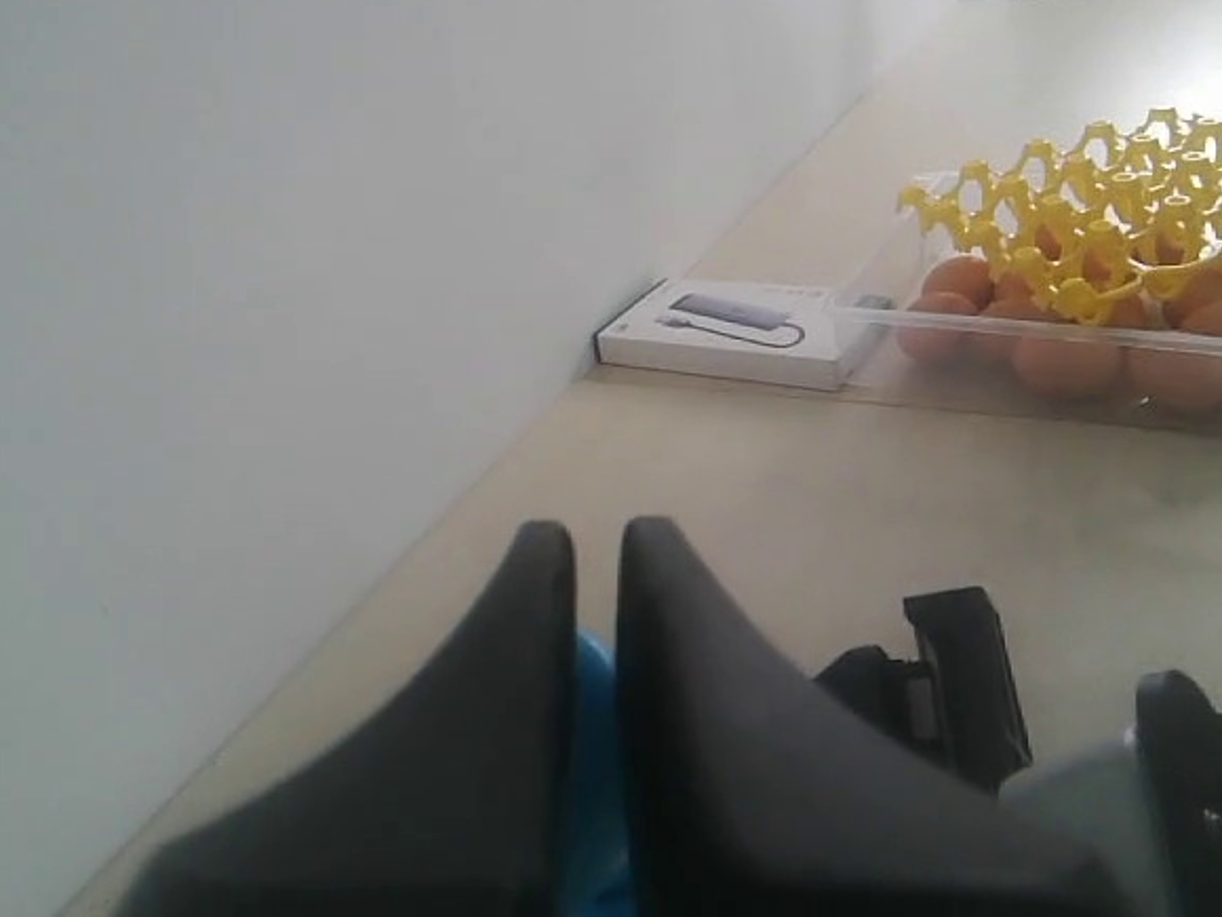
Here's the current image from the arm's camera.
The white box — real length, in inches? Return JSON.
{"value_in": 6.7}
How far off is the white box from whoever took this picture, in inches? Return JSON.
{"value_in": 25.5}
